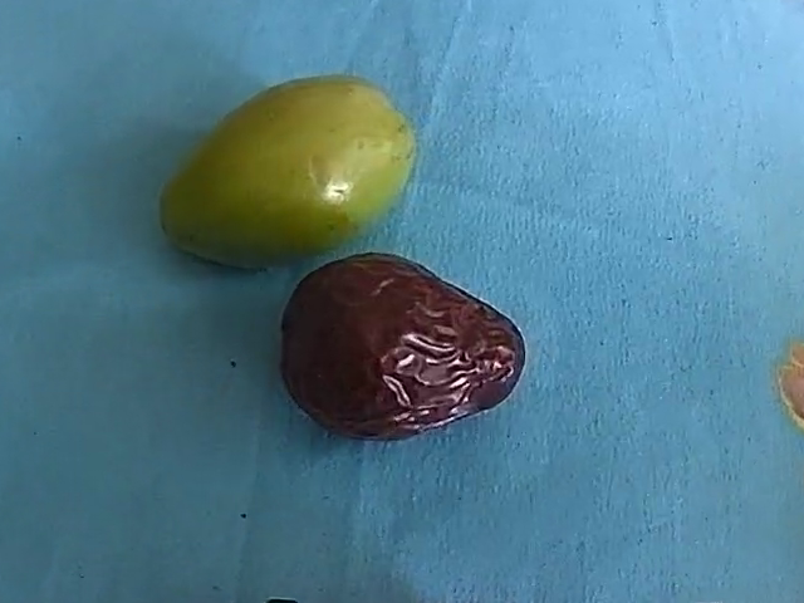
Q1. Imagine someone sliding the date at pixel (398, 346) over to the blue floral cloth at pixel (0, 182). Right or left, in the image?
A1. Left.

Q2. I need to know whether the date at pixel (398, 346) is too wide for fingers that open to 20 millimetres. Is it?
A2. Yes.

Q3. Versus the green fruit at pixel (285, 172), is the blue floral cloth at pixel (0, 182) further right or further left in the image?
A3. Left.

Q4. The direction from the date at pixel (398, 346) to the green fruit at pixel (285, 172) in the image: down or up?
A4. Up.

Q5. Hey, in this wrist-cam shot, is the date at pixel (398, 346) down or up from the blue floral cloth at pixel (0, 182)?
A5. Down.

